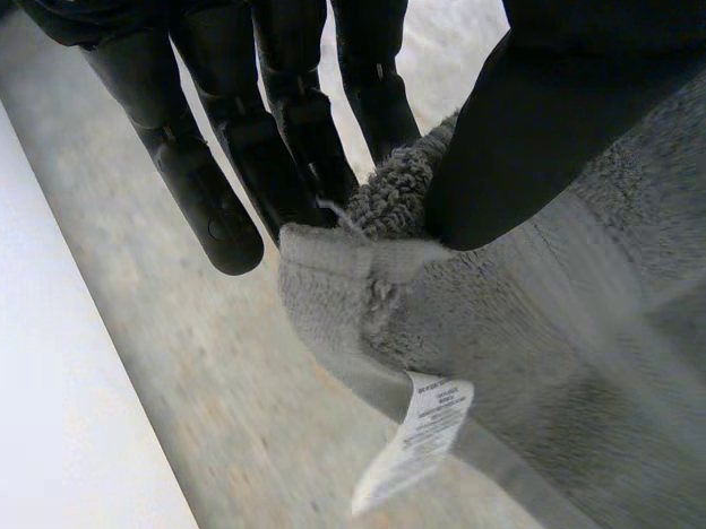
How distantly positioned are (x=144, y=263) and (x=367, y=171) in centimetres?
36.8

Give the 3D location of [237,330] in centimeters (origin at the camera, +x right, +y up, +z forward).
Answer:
(-15.6, -8.9, 59.6)

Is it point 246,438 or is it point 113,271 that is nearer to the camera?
point 246,438

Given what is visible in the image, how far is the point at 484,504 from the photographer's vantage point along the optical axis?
453 millimetres

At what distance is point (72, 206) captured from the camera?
764 mm

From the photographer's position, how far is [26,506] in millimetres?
351

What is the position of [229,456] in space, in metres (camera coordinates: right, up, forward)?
(-0.149, -0.231, 0.531)

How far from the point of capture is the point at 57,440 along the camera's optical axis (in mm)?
422

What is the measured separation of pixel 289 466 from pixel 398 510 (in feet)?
0.436

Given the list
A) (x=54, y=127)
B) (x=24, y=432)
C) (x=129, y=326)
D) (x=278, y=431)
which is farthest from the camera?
(x=54, y=127)

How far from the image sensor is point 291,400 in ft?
1.775

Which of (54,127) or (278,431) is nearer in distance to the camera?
(278,431)

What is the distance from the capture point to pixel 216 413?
55.6 cm

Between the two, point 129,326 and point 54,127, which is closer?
point 129,326

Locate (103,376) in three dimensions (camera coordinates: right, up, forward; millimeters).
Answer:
(-319, -144, 563)

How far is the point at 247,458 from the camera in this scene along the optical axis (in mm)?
525

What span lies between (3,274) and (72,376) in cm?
16.7

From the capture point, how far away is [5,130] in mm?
842

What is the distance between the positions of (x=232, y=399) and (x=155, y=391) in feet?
0.374

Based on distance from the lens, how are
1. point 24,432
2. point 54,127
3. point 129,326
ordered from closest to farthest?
point 24,432 → point 129,326 → point 54,127

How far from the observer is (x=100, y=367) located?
572mm

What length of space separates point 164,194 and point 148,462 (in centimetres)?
41.3

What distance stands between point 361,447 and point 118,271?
1.506ft
